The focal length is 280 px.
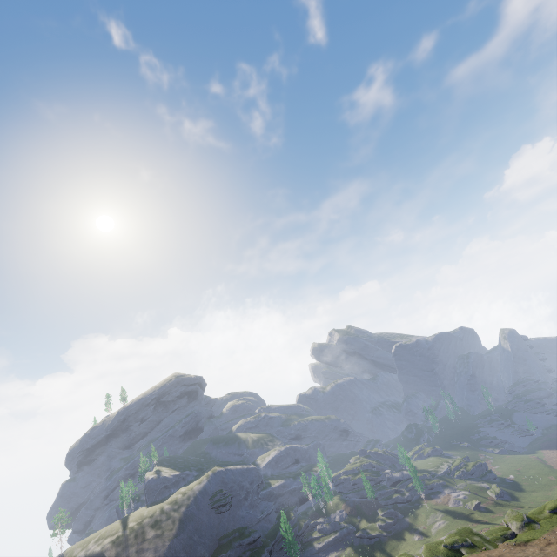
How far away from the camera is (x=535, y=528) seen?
44.4 metres

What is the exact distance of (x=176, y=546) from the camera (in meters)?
76.2

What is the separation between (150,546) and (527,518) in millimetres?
88175

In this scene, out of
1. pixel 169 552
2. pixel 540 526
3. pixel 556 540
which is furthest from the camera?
pixel 169 552

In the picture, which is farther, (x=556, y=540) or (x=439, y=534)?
(x=439, y=534)

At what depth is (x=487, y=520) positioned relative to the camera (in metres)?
75.8

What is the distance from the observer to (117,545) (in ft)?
250

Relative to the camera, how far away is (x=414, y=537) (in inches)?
3073

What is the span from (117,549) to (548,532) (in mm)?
97088

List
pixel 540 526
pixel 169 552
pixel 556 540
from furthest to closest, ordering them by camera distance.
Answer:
pixel 169 552
pixel 540 526
pixel 556 540

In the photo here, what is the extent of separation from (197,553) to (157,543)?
11.6m

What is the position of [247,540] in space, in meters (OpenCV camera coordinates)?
(-8.73, 74.14, 78.69)

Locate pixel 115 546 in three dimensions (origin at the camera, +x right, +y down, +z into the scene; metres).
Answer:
(-44.53, 73.03, 76.00)

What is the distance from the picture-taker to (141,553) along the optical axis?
74.0m

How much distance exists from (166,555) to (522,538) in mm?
81207

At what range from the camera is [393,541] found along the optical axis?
7956 cm

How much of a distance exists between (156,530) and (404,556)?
231ft

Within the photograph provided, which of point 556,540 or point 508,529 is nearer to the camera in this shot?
point 556,540

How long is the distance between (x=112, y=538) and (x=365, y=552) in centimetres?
7159

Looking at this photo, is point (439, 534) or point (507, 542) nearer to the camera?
point (507, 542)

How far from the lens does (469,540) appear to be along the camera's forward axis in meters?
43.4

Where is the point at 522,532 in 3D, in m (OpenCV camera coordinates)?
(39.34, 40.88, 44.88)

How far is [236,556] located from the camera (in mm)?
76812
